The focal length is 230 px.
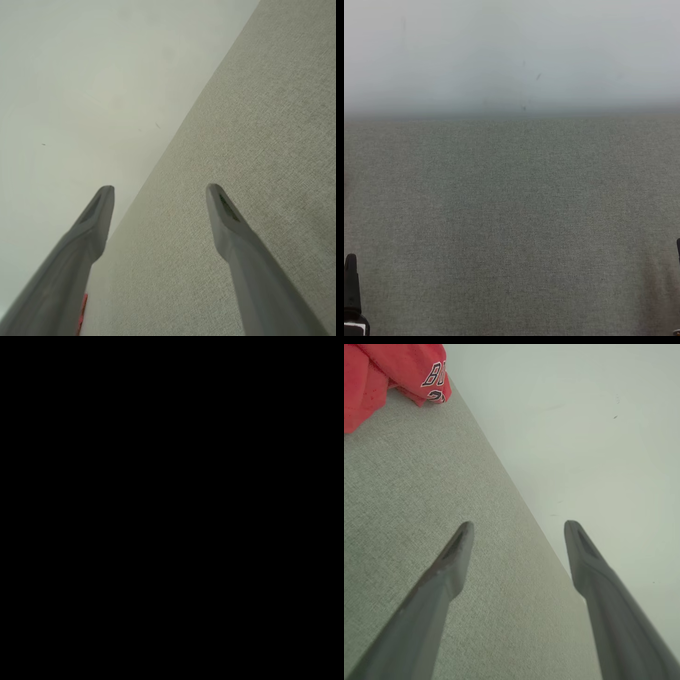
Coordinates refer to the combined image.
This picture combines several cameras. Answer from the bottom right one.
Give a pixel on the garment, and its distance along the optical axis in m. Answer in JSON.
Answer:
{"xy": [352, 380], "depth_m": 0.153}

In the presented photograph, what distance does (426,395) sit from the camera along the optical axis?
0.752 ft

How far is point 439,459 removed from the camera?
0.250 m

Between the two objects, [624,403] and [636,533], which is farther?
[636,533]

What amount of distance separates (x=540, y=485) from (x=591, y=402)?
0.758 feet

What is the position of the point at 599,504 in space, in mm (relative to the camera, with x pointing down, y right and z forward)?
(-21, 246, 632)

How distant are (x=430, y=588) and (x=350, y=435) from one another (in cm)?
15.9

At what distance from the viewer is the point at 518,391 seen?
1.716 ft

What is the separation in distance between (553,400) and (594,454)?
161mm

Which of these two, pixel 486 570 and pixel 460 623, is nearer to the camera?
pixel 460 623

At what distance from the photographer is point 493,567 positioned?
0.261 metres

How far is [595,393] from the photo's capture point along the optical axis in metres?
0.508

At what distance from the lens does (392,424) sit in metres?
0.210

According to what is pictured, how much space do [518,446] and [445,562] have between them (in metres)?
0.534

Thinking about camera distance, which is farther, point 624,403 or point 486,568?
point 624,403

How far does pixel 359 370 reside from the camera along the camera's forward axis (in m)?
0.158

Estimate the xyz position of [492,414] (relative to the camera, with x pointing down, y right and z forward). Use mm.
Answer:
(-234, -46, 554)

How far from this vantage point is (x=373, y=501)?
167mm
